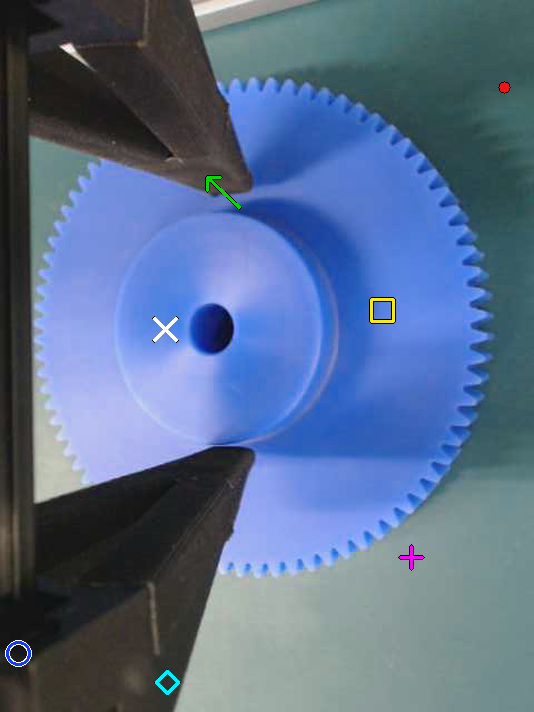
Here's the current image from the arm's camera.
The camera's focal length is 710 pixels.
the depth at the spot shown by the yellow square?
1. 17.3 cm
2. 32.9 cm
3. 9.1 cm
1
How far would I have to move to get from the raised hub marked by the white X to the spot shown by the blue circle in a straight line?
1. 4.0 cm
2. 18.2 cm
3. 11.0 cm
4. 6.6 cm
3
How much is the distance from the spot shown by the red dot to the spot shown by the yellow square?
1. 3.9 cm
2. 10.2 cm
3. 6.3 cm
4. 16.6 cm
3
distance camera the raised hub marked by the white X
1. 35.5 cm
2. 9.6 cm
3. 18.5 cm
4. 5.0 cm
3
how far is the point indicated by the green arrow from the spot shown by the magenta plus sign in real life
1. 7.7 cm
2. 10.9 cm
2
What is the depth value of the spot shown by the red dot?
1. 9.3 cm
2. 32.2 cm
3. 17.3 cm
3
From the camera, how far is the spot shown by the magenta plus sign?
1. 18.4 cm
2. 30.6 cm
1
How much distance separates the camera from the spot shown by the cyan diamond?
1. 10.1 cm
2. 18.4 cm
1
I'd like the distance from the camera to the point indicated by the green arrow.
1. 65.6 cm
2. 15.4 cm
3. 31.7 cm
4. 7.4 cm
2
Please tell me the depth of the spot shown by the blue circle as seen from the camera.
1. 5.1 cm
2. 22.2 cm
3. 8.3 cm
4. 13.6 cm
3
